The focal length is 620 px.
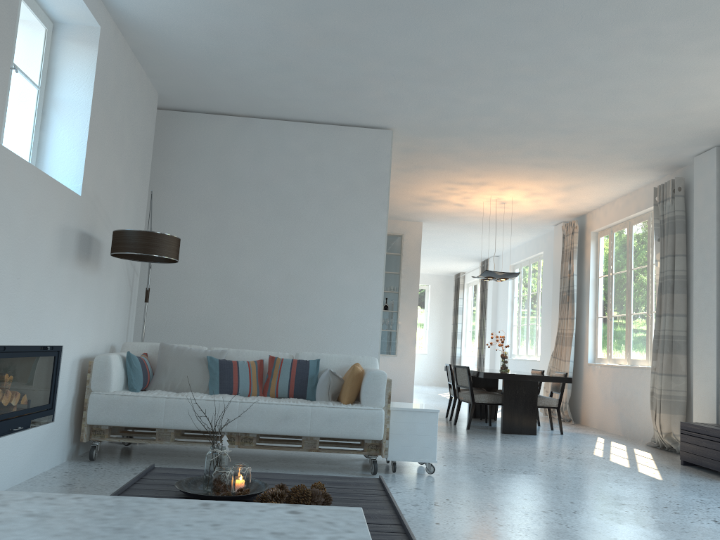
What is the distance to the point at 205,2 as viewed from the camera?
4331mm

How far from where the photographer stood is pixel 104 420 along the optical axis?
4377mm

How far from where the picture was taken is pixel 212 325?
6172 mm

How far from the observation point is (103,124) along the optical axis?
4.61 meters

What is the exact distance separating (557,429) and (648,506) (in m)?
4.48

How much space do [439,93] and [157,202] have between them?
2.97 m

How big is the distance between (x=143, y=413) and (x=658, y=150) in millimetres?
5749

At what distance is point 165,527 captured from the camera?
855 millimetres

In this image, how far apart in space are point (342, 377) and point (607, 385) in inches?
204

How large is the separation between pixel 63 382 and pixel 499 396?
535cm

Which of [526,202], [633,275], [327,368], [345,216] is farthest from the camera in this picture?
[526,202]

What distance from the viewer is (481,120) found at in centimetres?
617

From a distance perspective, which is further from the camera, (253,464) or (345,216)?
(345,216)

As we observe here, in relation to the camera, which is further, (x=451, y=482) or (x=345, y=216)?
(x=345, y=216)

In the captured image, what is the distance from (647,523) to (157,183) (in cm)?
515

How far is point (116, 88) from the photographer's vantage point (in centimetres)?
483

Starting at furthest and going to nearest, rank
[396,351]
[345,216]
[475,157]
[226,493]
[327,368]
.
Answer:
[396,351], [475,157], [345,216], [327,368], [226,493]

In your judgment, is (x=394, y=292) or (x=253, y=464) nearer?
(x=253, y=464)

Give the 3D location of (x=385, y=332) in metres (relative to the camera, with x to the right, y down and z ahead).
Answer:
(0.45, 0.95, 10.88)

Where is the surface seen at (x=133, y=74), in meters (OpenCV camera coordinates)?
(-1.90, -1.70, 5.22)

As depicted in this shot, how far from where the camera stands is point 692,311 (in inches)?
269

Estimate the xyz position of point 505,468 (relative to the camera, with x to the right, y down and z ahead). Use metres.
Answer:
(1.22, 1.59, 5.19)

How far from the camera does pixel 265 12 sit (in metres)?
4.41
